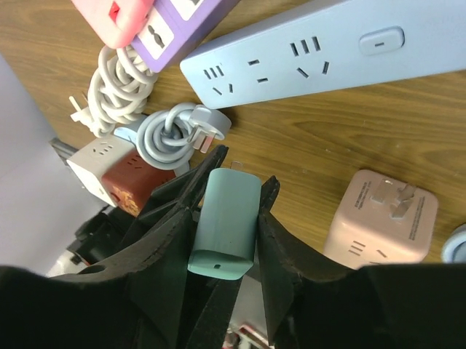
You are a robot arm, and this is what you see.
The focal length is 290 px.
Suppose I rotate this shot 90° clockwise to make it portrait. Will the pink adapter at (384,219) sit higher or lower in the frame than the teal plug? -> lower
A card covers exactly one half of the image, right or left. Which half must it be if the pink adapter is showing? -> left
